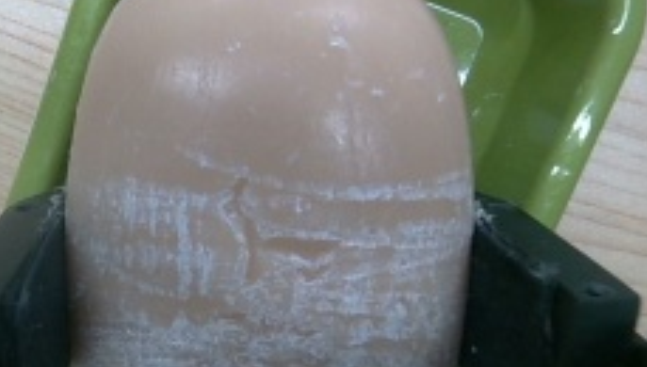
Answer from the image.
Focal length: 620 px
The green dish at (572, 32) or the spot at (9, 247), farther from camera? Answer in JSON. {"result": "green dish at (572, 32)"}
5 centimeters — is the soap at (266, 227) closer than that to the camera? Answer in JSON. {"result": false}
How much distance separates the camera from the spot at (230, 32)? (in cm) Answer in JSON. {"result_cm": 6.8}
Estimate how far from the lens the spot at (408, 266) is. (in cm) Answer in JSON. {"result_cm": 7.3}
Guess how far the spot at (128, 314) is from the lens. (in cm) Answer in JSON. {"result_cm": 6.9}
